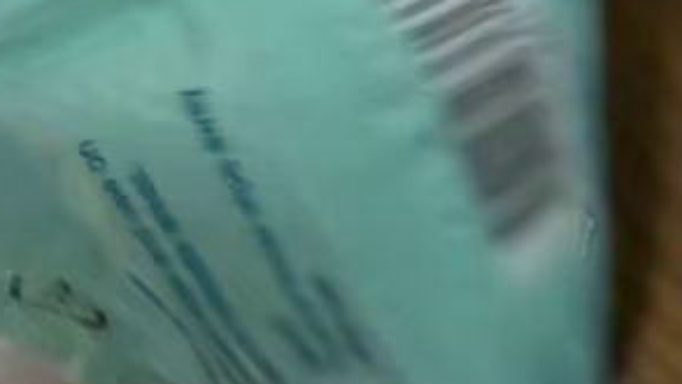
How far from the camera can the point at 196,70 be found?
60 millimetres

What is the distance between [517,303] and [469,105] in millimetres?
18

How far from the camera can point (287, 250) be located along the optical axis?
61 millimetres

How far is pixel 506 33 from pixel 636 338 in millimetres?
67

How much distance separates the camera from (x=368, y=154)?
61mm

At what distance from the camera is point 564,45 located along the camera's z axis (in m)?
0.07

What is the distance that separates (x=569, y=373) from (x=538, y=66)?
0.03m

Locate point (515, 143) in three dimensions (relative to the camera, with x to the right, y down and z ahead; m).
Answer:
(0.015, -0.004, 0.064)

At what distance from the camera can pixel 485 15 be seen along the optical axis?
64 mm

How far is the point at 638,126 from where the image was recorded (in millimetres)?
96

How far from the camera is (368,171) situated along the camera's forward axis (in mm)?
61

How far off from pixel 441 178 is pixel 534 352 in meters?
0.02

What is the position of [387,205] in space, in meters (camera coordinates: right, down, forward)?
(0.004, 0.001, 0.061)

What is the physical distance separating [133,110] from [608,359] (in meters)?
0.09

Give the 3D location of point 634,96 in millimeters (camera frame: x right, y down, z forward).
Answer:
(37, -12, 94)

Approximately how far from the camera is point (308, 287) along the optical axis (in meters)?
0.06

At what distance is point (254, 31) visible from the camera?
61 mm

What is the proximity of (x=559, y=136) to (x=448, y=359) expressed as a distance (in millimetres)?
22
